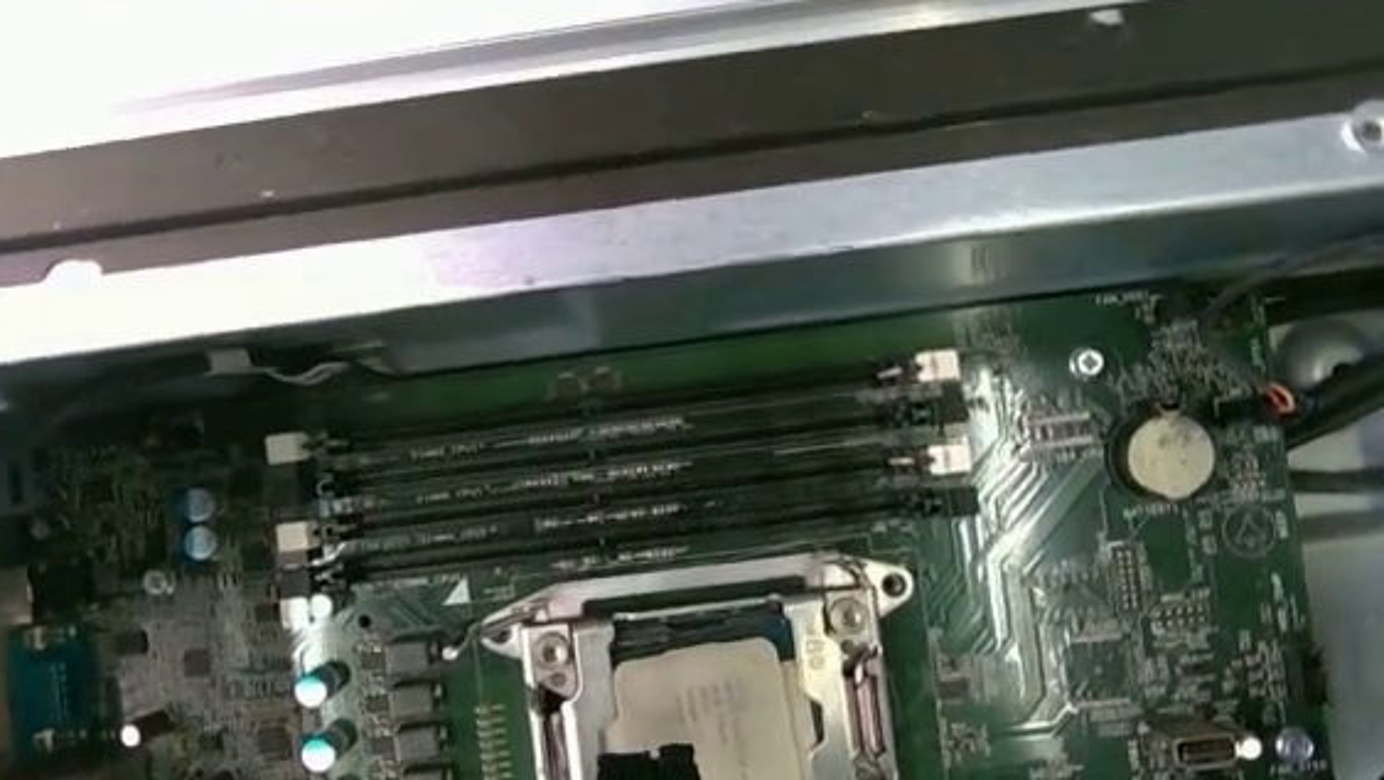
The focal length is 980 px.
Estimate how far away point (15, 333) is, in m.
0.088
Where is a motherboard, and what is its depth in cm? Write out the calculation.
Location: (950, 577)
Edge pixels: (17, 737), (1308, 636)
Apparent size = √((1308 − 17)² + (737 − 636)²) = 1295 px
Actual size ≈ 30.3 cm
Depth = focal length × actual size / apparent size = 980 × 30.3 / 1295 = 22.9 cm
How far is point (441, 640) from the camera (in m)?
0.234
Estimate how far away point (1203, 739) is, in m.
0.215
